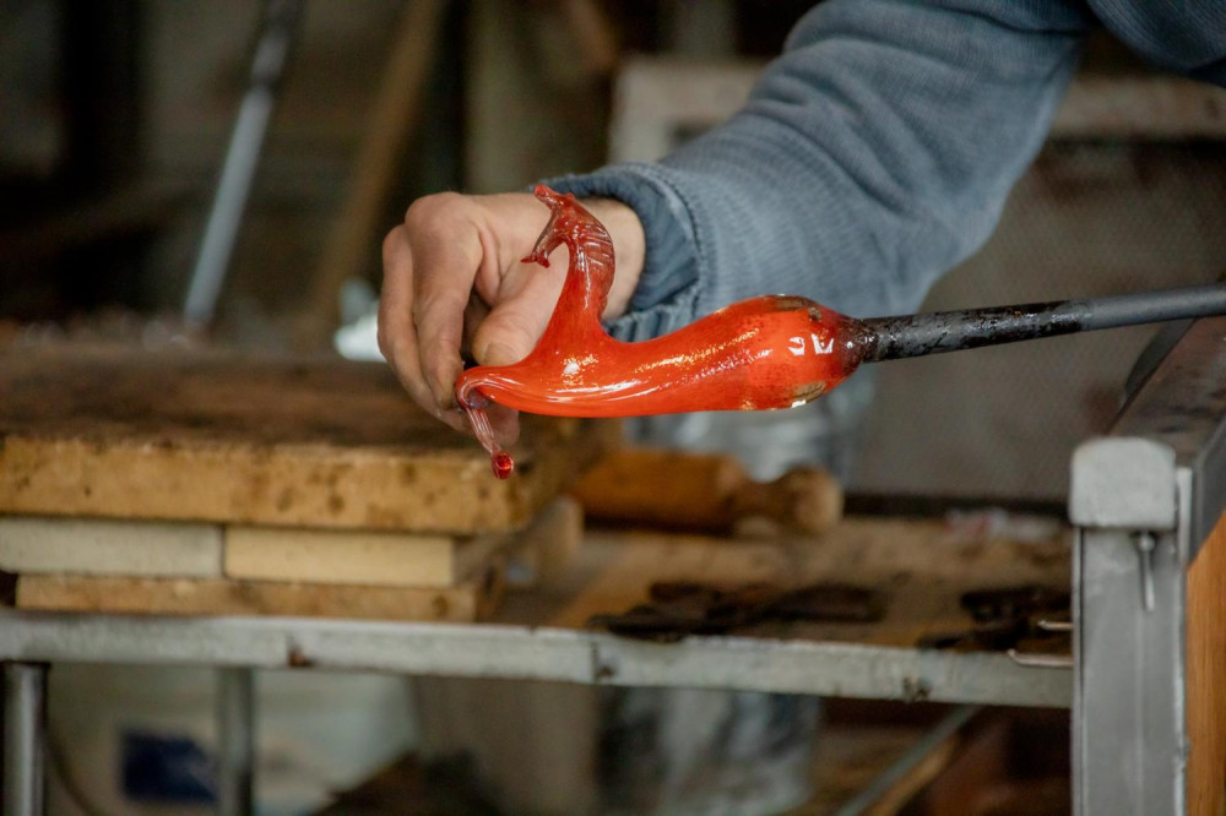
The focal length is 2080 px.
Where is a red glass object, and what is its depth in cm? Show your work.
Position in the image: (658, 365)
Edge pixels: (464, 373), (857, 351)
Span in the image = sqrt((857 - 464)^2 + (373 - 351)^2) = 394 px
Real span: about 22.0 cm
Depth = focal length * real span / span in the image = 2080 * 22.0 / 394 = 116.1 cm
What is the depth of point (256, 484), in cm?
149.5
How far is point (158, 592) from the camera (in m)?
1.524
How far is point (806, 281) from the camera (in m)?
1.525
